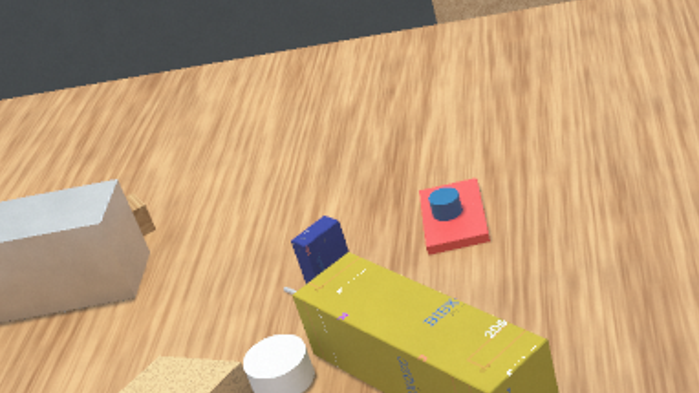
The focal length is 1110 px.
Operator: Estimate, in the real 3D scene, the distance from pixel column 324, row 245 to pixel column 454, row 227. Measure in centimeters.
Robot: 11.0
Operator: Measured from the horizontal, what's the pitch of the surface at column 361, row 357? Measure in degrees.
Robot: 90
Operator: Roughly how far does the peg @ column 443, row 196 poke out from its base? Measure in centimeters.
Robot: 1.6
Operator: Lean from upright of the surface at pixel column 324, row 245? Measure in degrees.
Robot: 1
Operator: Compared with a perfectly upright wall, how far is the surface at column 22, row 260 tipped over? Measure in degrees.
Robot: 0
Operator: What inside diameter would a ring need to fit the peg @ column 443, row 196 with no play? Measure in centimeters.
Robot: 2.6
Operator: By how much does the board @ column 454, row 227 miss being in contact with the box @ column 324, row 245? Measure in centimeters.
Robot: 6.0
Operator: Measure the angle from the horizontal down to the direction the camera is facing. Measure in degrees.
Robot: 32
